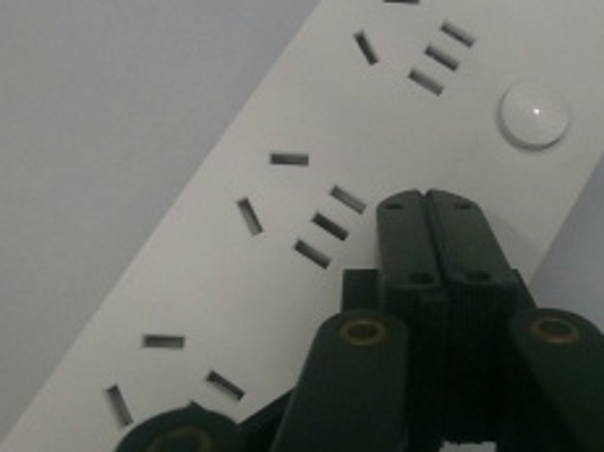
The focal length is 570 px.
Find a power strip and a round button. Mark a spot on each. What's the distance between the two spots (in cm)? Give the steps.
Power strip: at (456, 79), depth ≈ 11.7 cm
Round button: at (534, 113), depth ≈ 11.5 cm
Offset in the image plane ≈ 1.7 cm
Depth offset = 11.7 - 11.5 = 0.2 cm
Straight-line distance = √(offset in the image plane² + depth offset²) = √(1.7² + 0.2²) = 1.7 cm
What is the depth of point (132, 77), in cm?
14.7
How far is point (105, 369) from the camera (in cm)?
10.5
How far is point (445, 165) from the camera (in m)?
0.11
